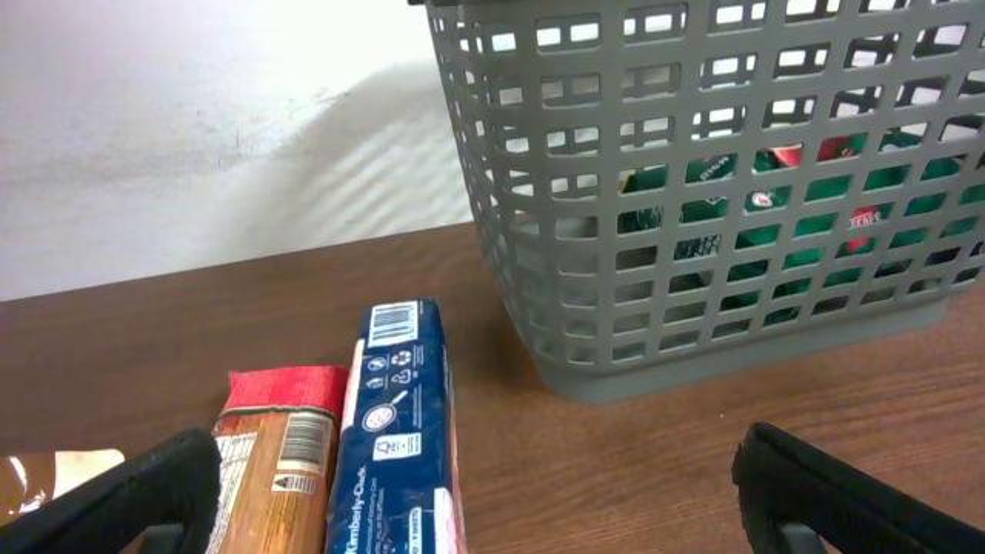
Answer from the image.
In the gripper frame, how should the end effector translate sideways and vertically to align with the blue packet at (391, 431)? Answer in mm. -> left 49 millimeters and down 99 millimeters
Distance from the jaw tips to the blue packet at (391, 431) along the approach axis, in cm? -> around 11.2 centimeters
